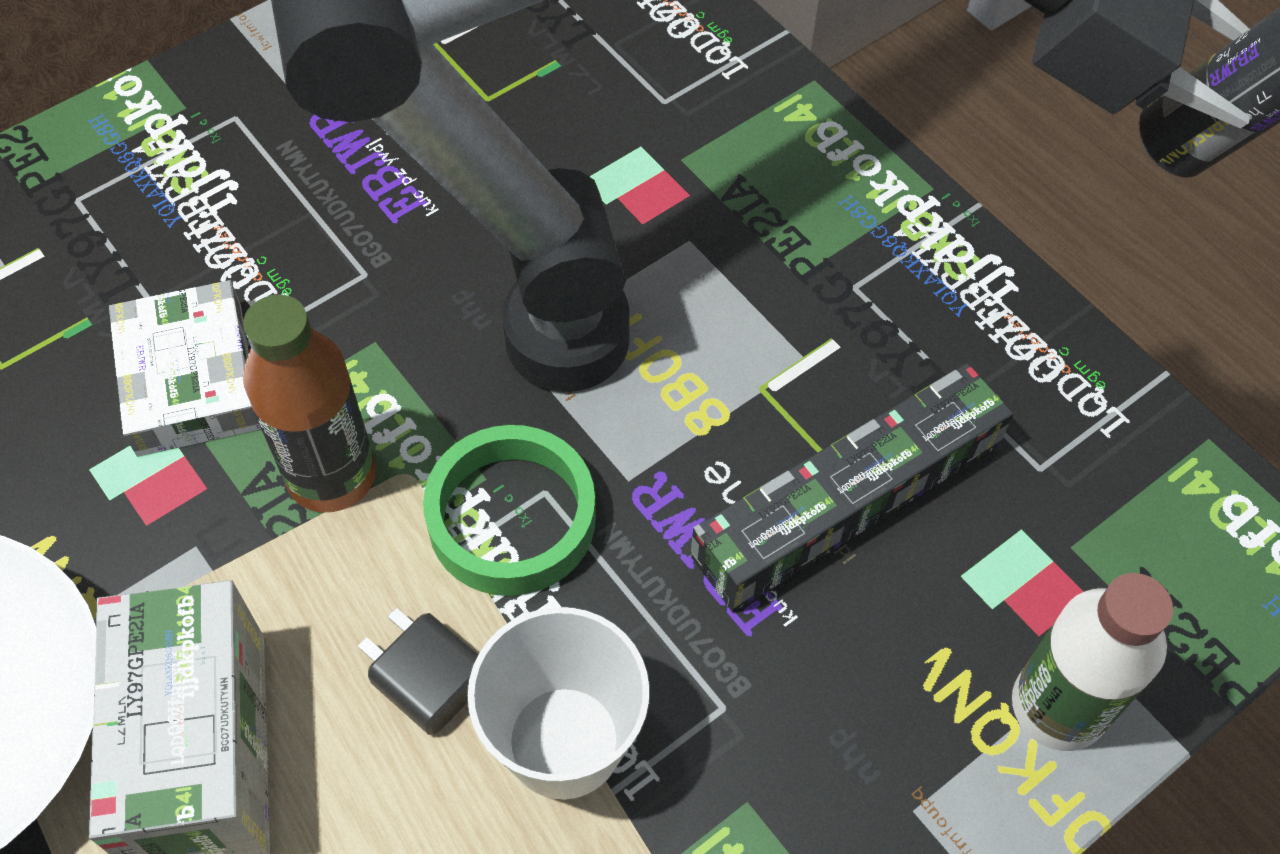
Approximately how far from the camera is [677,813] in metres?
0.74

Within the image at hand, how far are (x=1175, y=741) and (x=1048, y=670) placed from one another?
0.351 ft

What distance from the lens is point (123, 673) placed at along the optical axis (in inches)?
27.15

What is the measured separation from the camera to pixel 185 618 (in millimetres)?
704

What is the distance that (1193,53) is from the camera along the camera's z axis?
2.20 metres

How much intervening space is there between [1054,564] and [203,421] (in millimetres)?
484

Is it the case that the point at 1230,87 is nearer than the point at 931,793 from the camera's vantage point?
No

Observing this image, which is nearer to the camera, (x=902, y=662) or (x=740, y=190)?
(x=902, y=662)

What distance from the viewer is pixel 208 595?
0.71 meters

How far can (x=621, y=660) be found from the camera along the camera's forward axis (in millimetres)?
712

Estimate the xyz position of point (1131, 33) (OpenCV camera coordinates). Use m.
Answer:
(0.256, -0.205, 0.757)

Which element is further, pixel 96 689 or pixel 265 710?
pixel 265 710

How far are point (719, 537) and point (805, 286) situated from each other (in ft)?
0.67

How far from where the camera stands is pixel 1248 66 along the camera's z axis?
0.80 metres

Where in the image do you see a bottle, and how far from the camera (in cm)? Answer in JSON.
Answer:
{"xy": [1093, 662], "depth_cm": 67.1}

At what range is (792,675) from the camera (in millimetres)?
774

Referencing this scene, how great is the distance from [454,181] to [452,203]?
0.776ft

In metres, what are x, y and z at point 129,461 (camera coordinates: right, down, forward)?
(-0.293, 0.020, 0.833)
